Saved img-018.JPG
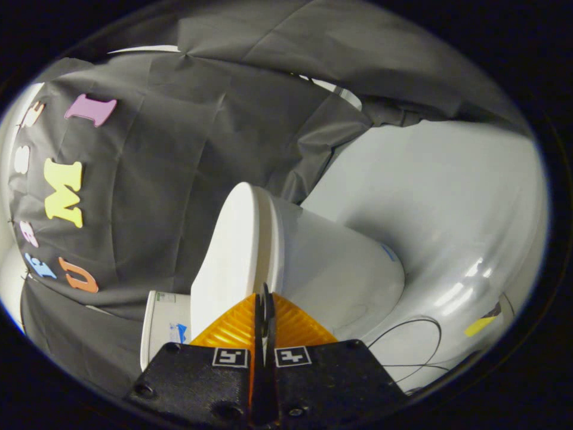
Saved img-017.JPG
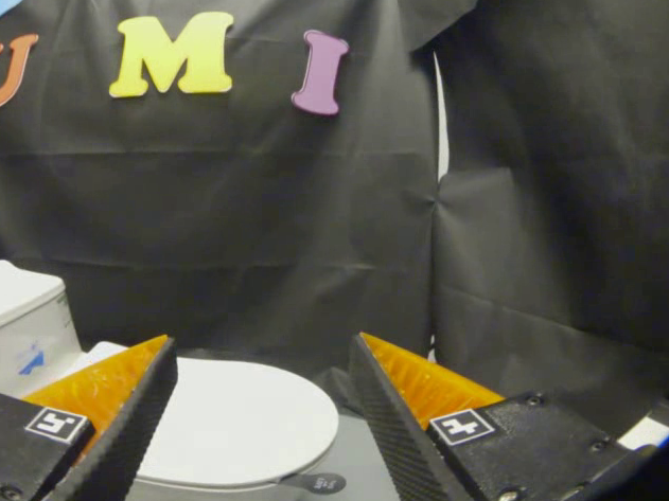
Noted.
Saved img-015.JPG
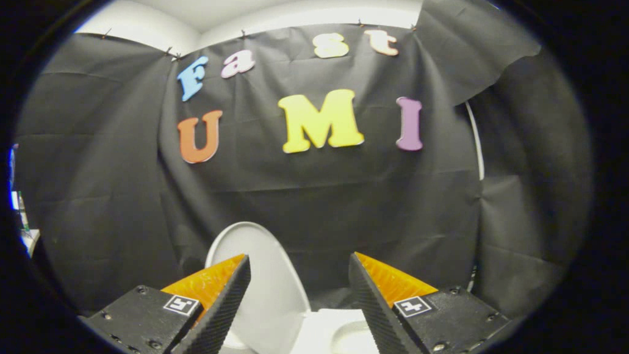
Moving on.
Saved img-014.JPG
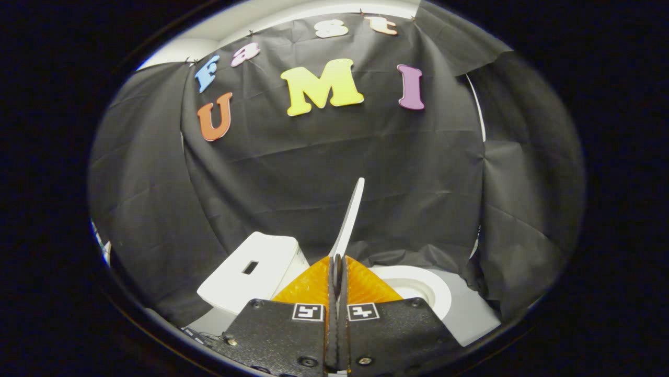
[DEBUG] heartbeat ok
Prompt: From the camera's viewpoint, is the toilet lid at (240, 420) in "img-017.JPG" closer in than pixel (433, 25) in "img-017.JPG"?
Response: Yes

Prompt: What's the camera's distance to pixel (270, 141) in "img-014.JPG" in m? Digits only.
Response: 0.850

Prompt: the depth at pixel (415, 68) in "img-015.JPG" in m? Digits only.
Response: 0.844

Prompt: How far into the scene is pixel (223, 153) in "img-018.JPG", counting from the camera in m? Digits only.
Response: 0.806

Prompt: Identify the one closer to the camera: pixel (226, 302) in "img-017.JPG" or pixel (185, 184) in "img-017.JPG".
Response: pixel (185, 184) in "img-017.JPG"

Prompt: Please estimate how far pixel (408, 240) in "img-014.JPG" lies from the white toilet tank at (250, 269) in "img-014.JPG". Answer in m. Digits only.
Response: 0.974

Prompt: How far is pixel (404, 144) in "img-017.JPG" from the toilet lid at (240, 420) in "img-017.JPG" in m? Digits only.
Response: 0.890

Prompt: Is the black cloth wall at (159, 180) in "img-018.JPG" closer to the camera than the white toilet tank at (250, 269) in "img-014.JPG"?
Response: No

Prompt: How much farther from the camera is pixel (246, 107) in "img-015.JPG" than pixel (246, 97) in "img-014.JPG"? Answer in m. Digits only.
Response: 0.253

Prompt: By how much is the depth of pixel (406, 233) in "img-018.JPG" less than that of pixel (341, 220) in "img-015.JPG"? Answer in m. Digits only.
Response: 0.554

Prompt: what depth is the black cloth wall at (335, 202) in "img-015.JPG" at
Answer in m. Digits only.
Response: 0.962

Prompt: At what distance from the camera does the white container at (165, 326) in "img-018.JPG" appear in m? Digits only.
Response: 0.368

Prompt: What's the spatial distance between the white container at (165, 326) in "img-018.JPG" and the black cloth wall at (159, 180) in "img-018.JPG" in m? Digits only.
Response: 0.709

